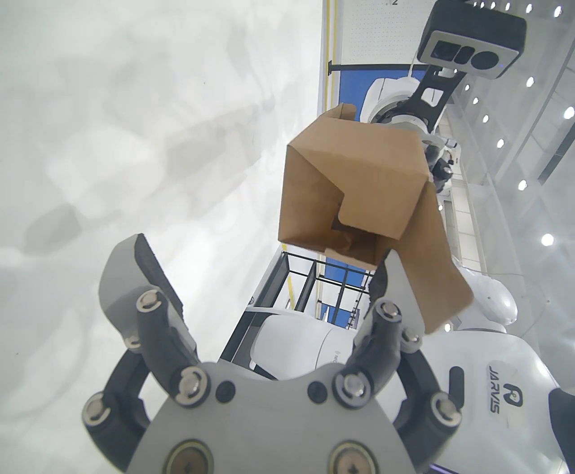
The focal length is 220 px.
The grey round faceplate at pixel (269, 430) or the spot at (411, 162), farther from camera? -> the spot at (411, 162)
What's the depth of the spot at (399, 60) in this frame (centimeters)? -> Looks like 214.7 centimeters.
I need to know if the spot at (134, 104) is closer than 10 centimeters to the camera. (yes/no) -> No
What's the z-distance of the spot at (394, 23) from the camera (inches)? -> Its depth is about 76.5 inches.
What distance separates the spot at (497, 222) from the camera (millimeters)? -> Somewhere near 4032 millimeters.
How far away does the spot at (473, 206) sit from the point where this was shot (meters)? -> About 4.580 meters.
